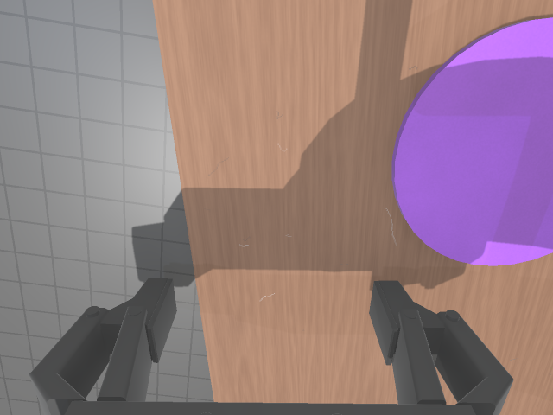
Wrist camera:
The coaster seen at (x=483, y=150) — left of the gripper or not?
No
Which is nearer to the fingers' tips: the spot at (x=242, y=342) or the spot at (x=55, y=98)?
spot at (x=242, y=342)
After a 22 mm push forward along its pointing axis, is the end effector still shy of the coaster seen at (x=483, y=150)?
No
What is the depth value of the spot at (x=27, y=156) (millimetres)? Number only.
146
